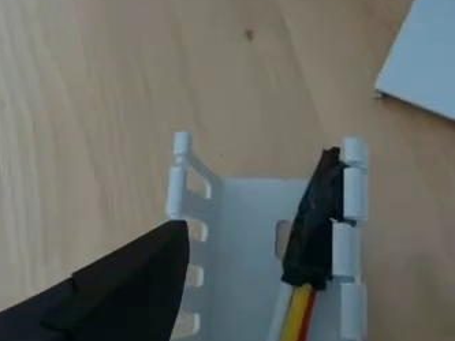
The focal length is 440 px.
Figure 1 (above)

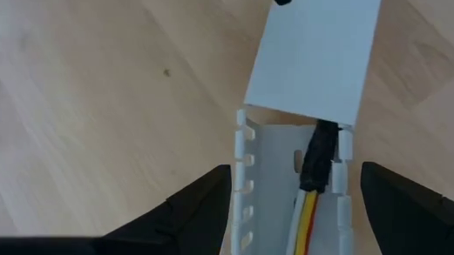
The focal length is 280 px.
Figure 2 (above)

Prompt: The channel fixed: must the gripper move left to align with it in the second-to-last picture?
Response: Yes

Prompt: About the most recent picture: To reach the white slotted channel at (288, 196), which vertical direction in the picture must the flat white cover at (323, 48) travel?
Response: Down

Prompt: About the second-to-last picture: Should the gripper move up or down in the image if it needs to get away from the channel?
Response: Up

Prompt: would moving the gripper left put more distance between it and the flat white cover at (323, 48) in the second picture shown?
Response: Yes

